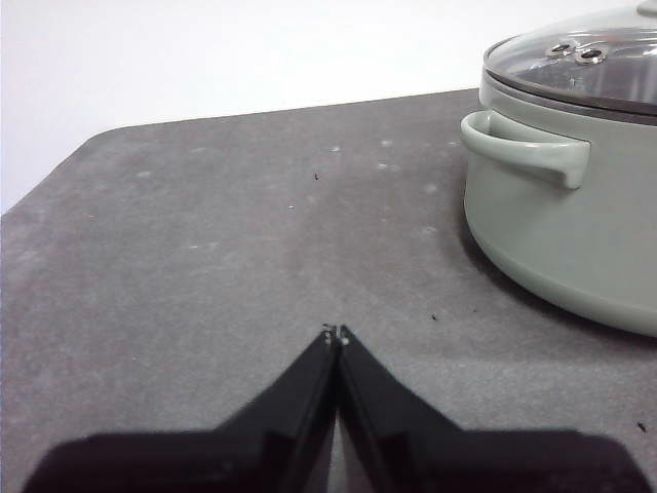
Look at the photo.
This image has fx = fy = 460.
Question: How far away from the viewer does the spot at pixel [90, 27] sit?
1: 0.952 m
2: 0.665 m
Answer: 2

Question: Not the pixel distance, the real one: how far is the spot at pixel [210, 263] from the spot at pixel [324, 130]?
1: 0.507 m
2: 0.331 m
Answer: 2

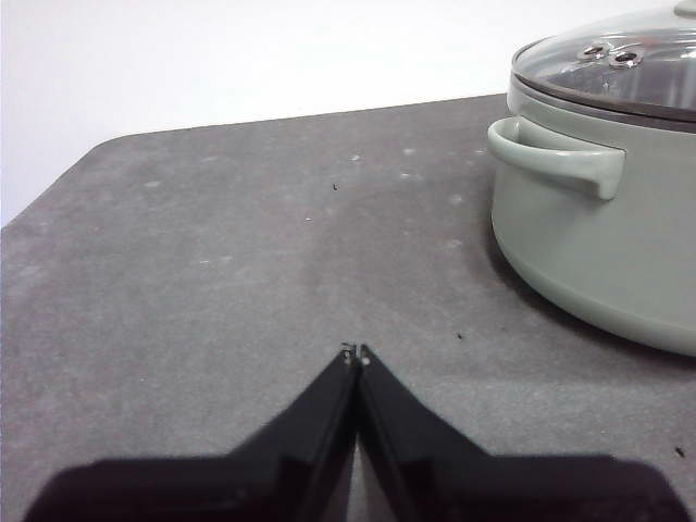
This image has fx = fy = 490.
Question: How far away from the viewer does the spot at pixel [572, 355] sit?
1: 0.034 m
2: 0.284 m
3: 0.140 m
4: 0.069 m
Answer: 2

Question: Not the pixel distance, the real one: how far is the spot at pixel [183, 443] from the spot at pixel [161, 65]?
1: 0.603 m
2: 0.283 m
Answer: 1

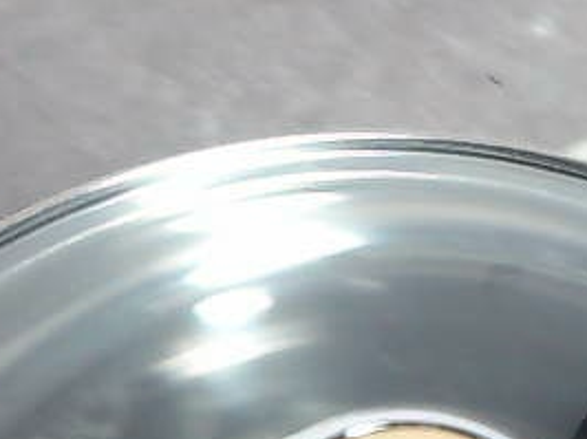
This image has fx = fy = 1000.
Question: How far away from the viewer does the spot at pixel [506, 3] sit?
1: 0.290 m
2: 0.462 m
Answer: 2

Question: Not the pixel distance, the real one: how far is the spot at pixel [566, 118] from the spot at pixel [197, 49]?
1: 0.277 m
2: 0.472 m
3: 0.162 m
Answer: 3

